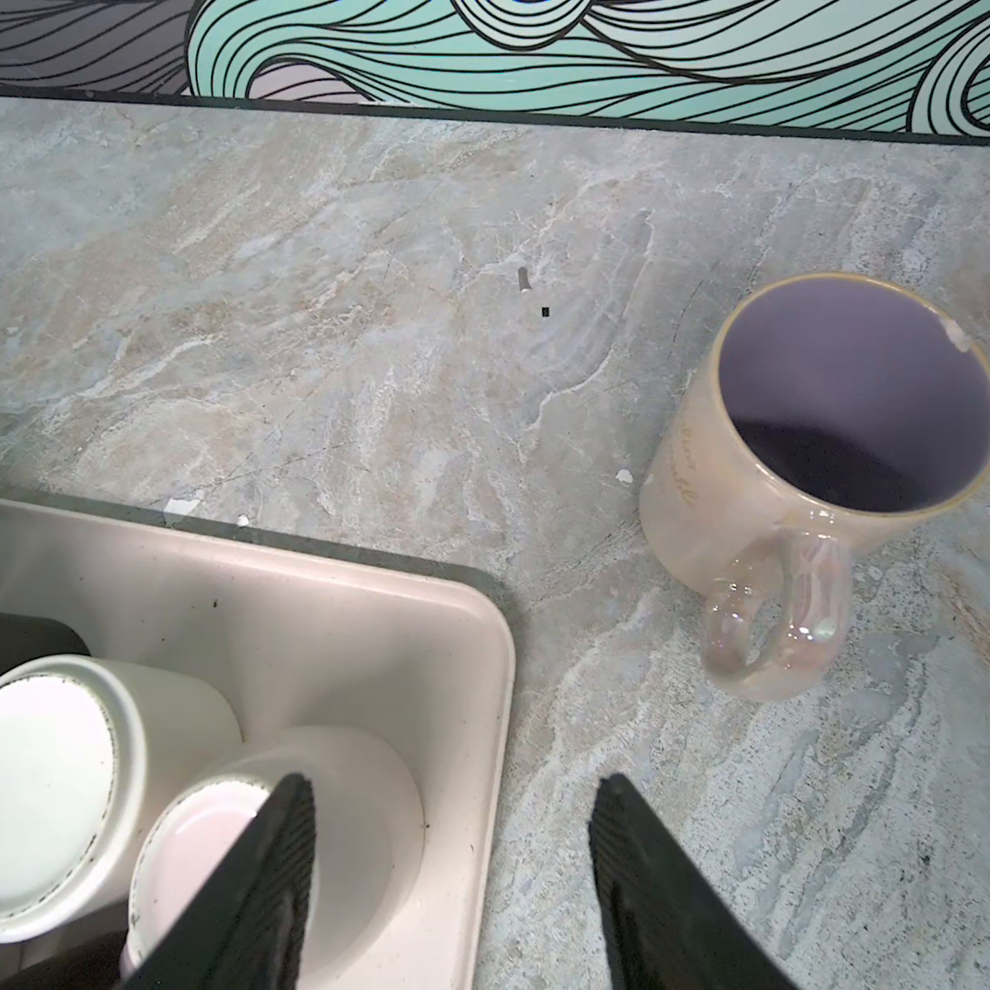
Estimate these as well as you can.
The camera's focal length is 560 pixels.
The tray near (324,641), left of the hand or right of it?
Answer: Left, I think.
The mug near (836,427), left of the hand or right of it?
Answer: Right, I think.
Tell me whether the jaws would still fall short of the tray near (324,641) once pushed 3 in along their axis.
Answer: yes
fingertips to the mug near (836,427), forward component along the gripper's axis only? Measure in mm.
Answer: 165 mm in the pointing direction.
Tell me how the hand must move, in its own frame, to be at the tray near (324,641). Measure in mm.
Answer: It's 58 mm left, 100 mm down and 153 mm forward in the gripper's frame.
